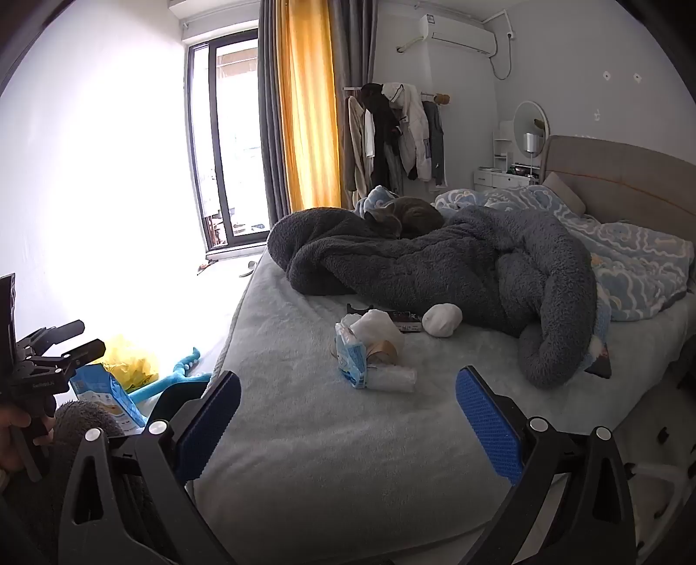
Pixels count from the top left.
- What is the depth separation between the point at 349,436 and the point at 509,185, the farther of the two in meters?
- roughly 1.57 meters
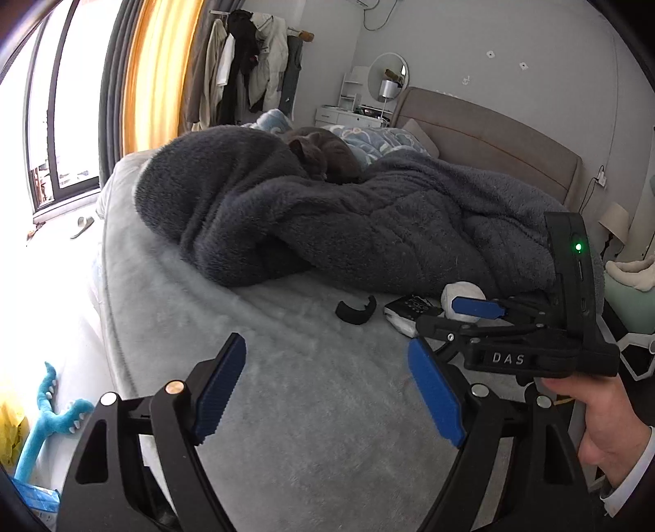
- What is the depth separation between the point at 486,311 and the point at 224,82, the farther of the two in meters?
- roughly 0.93 meters
